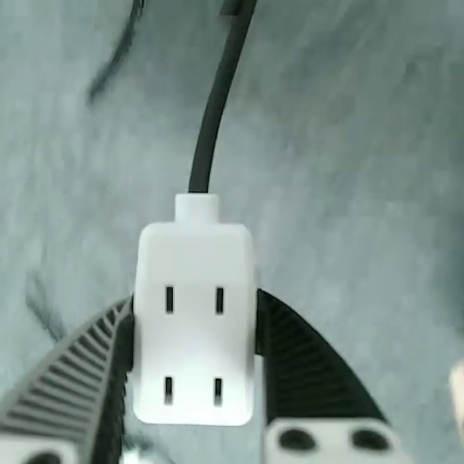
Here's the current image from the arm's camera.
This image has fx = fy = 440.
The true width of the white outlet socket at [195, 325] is 0.033 m.
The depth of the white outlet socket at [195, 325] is 0.116 m.
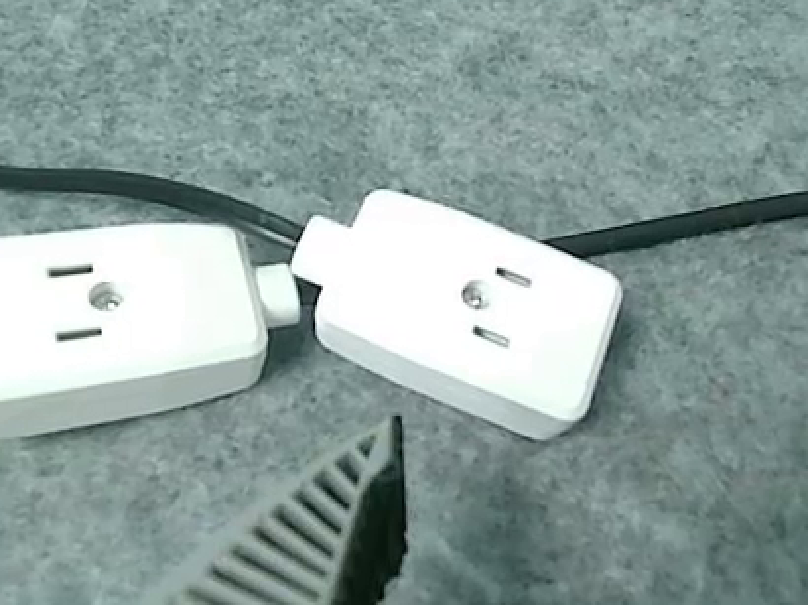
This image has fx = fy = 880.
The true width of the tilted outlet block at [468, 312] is 0.029 m.
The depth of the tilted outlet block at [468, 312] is 0.139 m.
